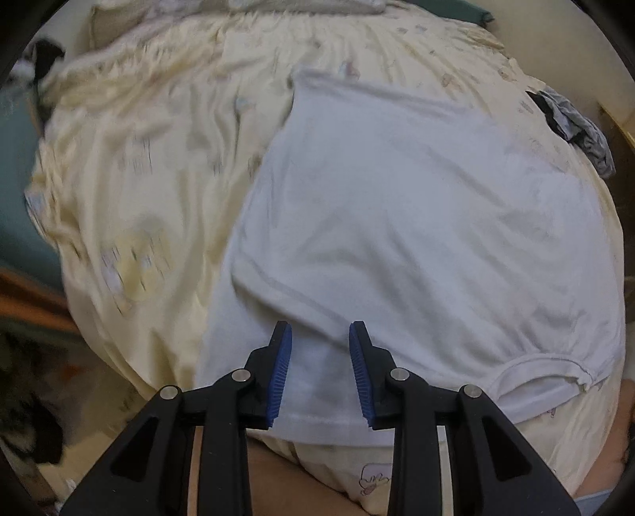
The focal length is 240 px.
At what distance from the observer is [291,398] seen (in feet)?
0.409

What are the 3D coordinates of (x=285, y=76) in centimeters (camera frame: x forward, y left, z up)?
(25.5, 4.1, 25.3)

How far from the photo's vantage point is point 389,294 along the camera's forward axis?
153mm

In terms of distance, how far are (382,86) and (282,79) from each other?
0.437 ft

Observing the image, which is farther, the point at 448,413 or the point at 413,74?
the point at 413,74

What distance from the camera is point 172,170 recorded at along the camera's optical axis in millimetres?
179

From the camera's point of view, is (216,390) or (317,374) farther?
(317,374)

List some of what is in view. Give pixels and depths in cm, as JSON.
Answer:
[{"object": "pale white T-shirt", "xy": [417, 222], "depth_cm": 17.5}, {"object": "yellow cartoon-print bed sheet", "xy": [151, 167], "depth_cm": 17.7}]

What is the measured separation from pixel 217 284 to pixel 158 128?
20.7 centimetres

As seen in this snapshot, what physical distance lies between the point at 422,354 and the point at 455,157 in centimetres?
19.9

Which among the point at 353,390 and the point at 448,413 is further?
the point at 353,390

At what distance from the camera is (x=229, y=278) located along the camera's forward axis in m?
0.143

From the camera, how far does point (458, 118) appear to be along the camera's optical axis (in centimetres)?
24.4

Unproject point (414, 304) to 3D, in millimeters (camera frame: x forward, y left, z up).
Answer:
(151, -65, -26)

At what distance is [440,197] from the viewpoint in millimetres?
186

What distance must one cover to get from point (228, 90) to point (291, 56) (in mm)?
142

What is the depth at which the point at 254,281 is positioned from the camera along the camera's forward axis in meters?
0.144

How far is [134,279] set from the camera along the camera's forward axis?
13.7 centimetres
